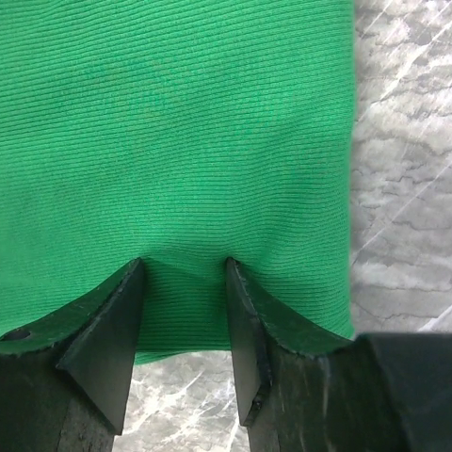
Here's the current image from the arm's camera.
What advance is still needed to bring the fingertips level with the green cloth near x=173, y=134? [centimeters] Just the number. 3
